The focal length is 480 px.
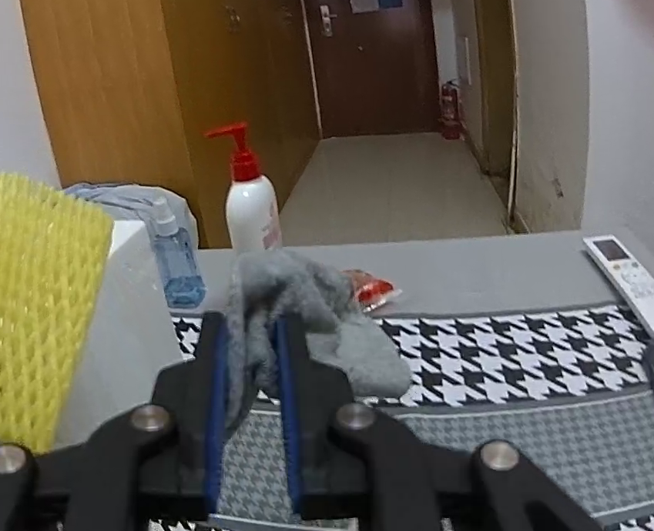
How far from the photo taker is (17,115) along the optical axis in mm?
1332

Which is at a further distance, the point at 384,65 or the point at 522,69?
the point at 384,65

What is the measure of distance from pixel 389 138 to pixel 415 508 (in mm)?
3894

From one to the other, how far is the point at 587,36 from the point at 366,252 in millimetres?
1022

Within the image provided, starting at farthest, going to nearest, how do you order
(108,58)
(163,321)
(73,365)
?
1. (108,58)
2. (163,321)
3. (73,365)

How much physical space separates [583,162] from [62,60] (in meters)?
1.76

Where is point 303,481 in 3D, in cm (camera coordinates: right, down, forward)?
(-0.3, 3.6, 7.3)

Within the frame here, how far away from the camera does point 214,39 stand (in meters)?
1.68

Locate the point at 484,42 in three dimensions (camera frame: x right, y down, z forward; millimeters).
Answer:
(953, -1237, 2407)

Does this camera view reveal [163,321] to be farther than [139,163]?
No

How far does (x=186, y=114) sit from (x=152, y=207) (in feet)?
1.10

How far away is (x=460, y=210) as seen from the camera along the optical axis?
7.971ft

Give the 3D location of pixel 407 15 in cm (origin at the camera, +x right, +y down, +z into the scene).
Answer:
(70.9, -195.2, 335.0)

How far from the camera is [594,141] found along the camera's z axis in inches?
46.59

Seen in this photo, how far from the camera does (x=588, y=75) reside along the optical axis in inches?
43.49

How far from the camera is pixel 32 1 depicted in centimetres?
124.6

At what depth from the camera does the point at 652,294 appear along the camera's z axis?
399mm

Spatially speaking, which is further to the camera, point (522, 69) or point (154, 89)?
point (522, 69)

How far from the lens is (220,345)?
103 millimetres

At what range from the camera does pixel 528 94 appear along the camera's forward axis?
1730 millimetres

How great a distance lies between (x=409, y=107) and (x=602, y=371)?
3671 mm

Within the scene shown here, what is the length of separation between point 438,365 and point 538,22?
155.9 centimetres

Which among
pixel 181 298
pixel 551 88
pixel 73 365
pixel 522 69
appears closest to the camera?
pixel 73 365
